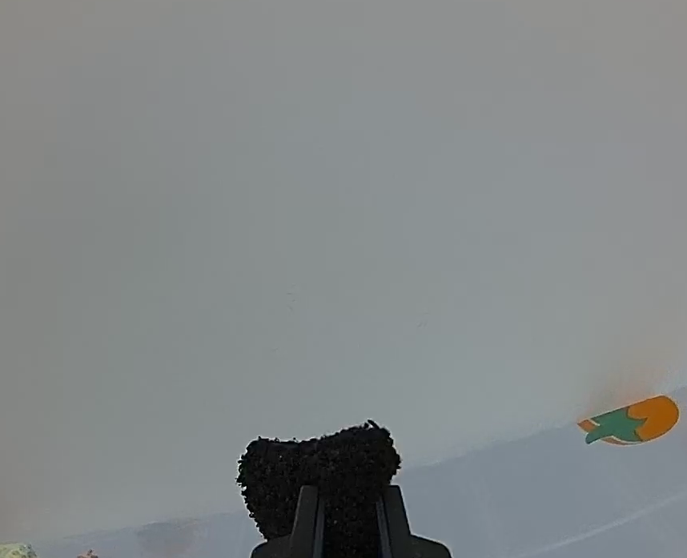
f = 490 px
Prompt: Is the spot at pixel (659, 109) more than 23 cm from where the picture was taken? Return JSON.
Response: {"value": true}

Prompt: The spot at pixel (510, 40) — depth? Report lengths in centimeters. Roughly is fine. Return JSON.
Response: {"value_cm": 31}

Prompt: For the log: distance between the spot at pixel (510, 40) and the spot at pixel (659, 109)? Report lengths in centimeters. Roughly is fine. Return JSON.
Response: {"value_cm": 13}

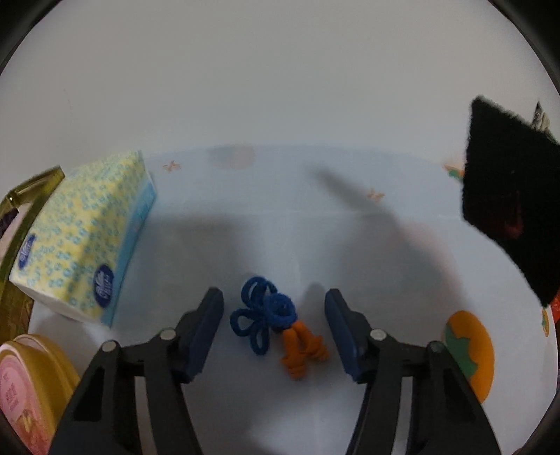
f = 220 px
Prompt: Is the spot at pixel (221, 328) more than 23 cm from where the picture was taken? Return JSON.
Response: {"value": false}

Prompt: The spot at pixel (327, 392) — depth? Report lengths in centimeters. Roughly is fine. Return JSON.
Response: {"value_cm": 8}

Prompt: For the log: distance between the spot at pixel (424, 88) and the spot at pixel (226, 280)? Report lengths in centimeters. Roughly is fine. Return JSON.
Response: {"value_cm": 30}

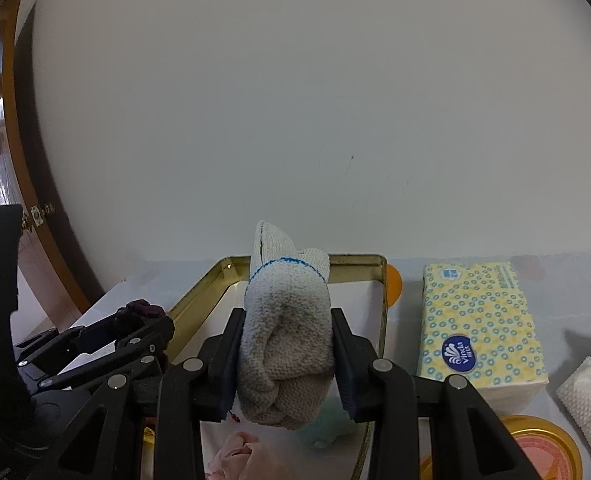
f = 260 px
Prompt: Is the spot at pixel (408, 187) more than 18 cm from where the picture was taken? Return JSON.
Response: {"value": true}

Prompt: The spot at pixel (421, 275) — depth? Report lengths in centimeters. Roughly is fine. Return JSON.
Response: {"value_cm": 28}

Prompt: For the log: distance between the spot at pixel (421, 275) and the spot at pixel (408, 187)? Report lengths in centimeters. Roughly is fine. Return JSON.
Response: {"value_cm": 10}

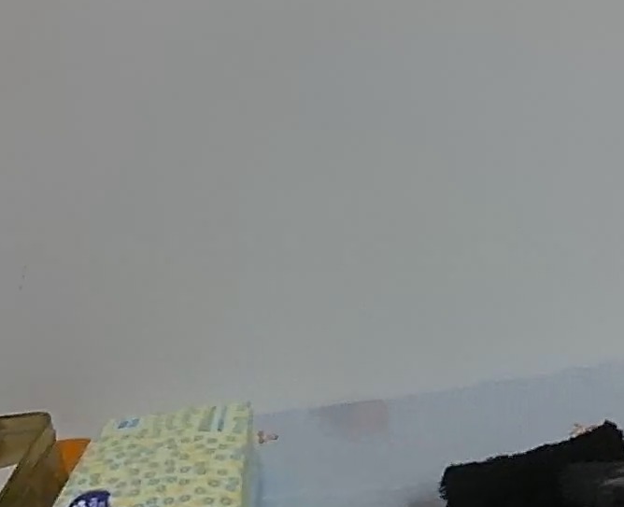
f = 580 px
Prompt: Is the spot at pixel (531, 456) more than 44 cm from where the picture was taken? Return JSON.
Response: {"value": false}

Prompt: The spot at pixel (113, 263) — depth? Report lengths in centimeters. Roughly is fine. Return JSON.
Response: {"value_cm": 38}

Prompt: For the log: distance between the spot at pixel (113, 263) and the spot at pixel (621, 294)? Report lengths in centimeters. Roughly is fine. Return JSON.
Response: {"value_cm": 39}

